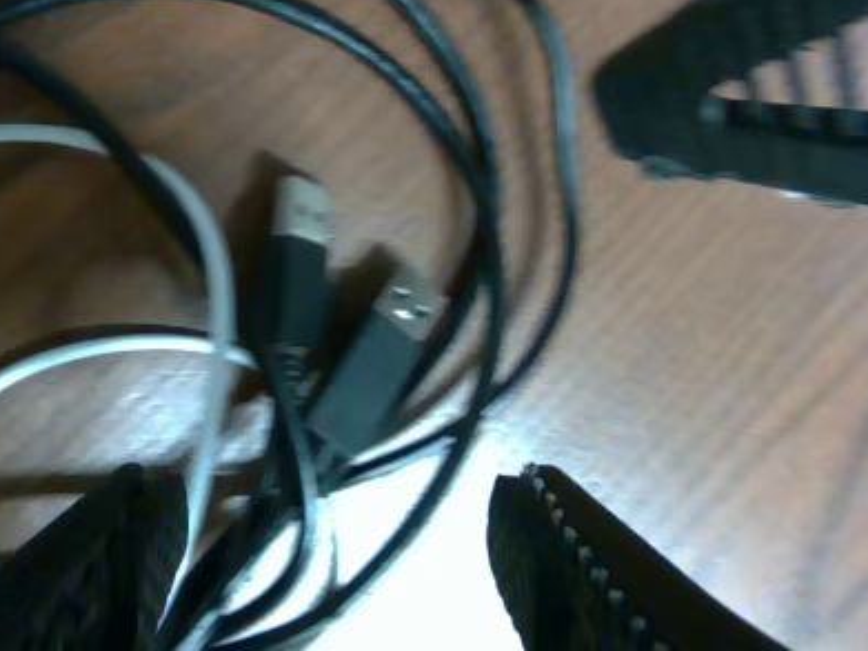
Q: Estimate how much forward motion is left before the fingertips come level with the black USB plug at [362, 394]. (in inches) No need to be exact.
A: 2
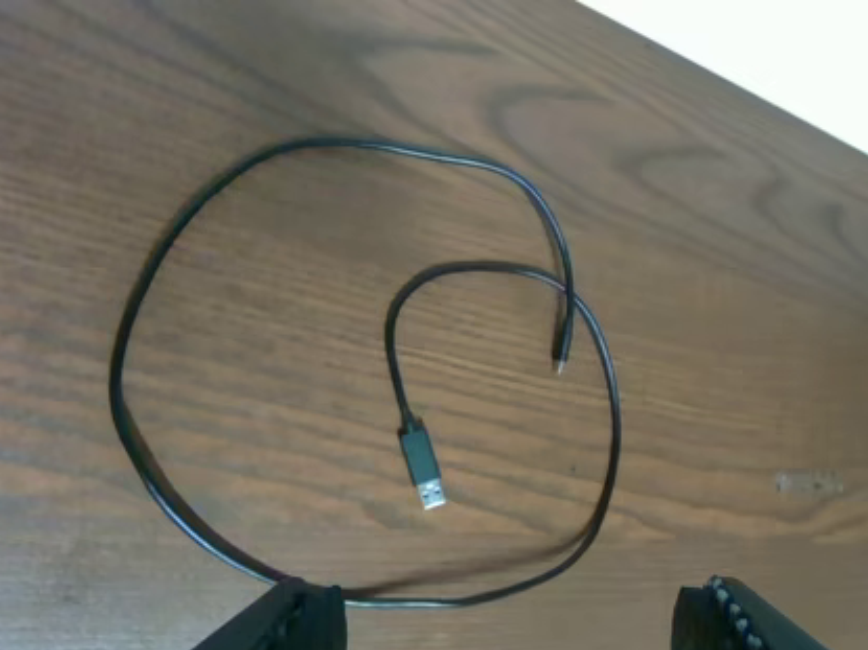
Q: Estimate how much forward motion is left before the fingertips come level with the black USB plug at [417, 448]. (in inches) No need to be exact.
A: 9
